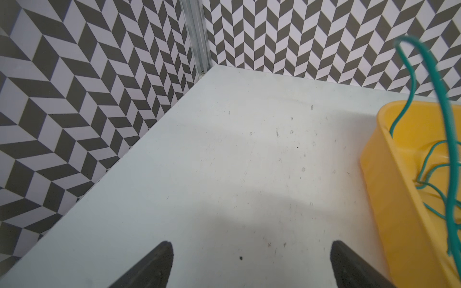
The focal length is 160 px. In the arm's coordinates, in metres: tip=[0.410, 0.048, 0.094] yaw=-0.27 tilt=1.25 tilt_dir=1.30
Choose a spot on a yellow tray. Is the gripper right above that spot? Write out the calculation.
Yellow tray: at (399, 199)
Where the gripper would land: (247, 281)
Error right in the picture ≈ 0.152 m
Error up in the picture ≈ 0.054 m
Picture right, in the arm's axes = (cos(yaw), sin(yaw)) = (cos(-0.27), sin(-0.27)) = (0.964, -0.267)
Picture up, in the arm's axes = (-sin(yaw), cos(yaw)) = (0.267, 0.964)
Move = error right * picture right + error up * picture up = 0.152 * (0.964, -0.267) + 0.054 * (0.267, 0.964) = (0.161, 0.011) m
Target = tip + move = (0.410, 0.048) + (0.161, 0.011) = (0.571, 0.059) m
Length of the move = sqrt(0.161^2 + 0.011^2) = 0.161 m
Lined up (within 0.02 m)? 0.161 >= 0.02, so no
